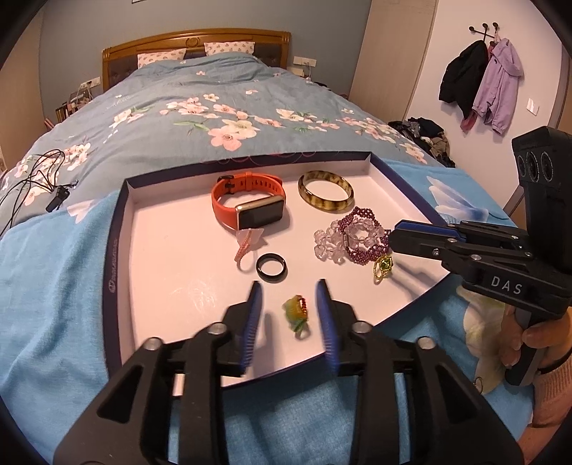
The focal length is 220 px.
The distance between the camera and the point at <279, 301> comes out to 0.14 m.
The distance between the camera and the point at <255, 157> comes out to 0.21 m.
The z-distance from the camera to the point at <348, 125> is 0.72 m.
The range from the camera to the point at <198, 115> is 0.45 m.
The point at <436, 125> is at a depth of 1.26 m.
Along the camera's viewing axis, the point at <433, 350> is 0.06 m out.
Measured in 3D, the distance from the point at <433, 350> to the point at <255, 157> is 0.21 m.
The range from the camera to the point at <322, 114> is 0.77 m.
